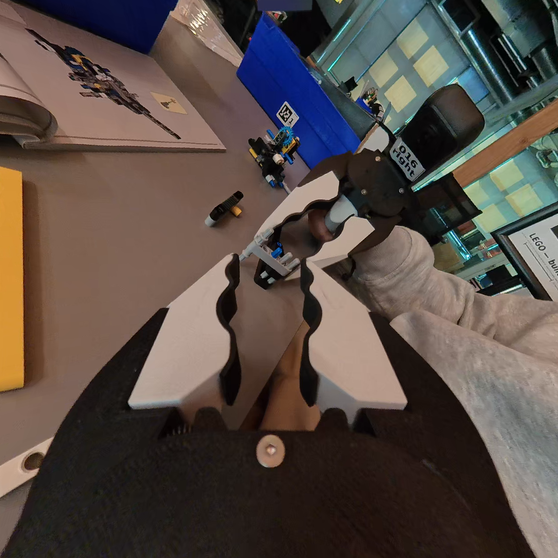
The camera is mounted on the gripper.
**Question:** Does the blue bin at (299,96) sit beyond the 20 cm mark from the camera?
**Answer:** yes

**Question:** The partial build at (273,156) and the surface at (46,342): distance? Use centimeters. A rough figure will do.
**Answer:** around 28 cm

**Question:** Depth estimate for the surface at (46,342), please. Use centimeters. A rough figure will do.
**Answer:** around 10 cm

